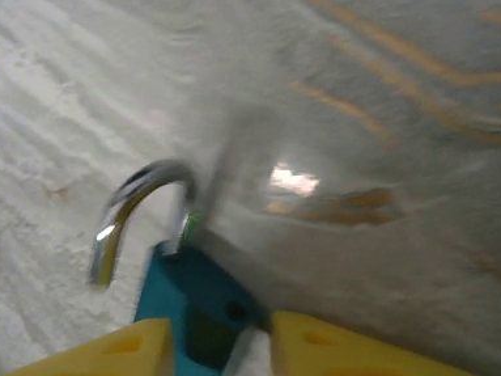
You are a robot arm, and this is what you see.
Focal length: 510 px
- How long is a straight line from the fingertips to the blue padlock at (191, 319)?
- 0.007 meters
